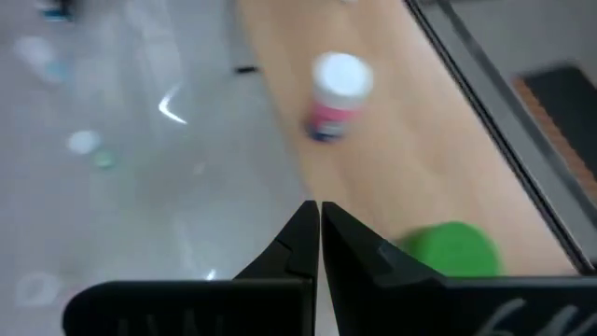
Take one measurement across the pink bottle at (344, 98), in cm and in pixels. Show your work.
Actual size ~ 3.7 cm
Edge pixels: (313, 95), (364, 100)
Apparent size = sqrt((364 - 313)**2 + (100 - 95)**2) = 51 px
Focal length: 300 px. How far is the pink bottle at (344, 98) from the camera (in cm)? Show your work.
Depth = focal length * actual size / apparent size = 300 * 3.7 / 51 = 21.8 cm
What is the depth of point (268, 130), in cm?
44.2
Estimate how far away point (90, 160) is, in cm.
39.8
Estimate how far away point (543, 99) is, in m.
1.639
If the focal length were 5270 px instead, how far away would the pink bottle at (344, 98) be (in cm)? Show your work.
Depth = focal length * actual size / apparent size = 5270 * 3.7 / 51 = 382.3 cm
